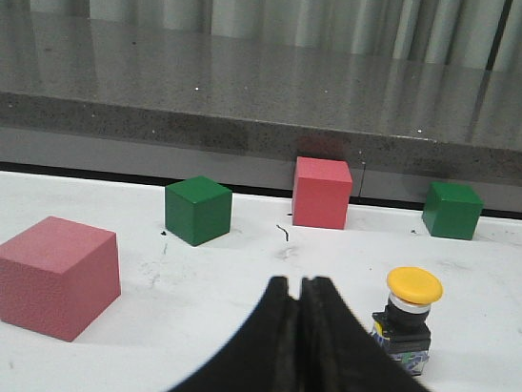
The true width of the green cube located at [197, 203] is 6.6 centimetres.
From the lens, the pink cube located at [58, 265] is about 31.7 centimetres away.
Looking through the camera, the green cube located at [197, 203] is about 44.7 centimetres away.
